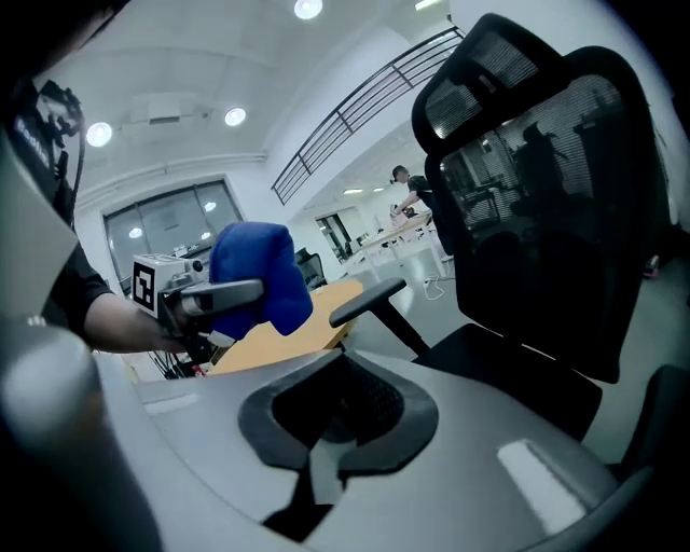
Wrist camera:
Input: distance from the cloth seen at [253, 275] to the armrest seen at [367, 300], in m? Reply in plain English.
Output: From the cloth seen at [253, 275] to the armrest seen at [367, 300] it is 0.32 m.
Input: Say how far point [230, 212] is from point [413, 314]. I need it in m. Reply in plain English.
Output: The straight-line distance between point [230, 212] and point [413, 314] is 5.20 m.
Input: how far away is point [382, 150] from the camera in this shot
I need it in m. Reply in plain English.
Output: Along the camera's viewing axis, point [382, 150] is 3.16 m out.
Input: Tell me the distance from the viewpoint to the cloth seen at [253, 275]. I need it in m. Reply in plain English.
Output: The cloth seen at [253, 275] lies at roughly 0.17 m from the camera.
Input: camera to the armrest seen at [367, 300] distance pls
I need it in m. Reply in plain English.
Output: Relative to the camera, the armrest seen at [367, 300] sits at a depth of 0.44 m.
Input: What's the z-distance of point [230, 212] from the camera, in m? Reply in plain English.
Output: Measured from the camera, point [230, 212] is 4.02 m away.
